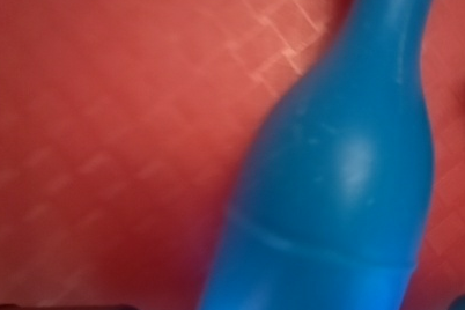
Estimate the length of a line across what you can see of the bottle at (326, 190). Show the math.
Physical size ≈ 2.9 cm
Endpoints: (245, 165), (425, 222)
Size in pixels = √((425 - 245)² + (222 - 165)²) = 189 px
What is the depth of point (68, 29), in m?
0.07
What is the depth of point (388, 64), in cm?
5.6
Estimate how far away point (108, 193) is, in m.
0.08
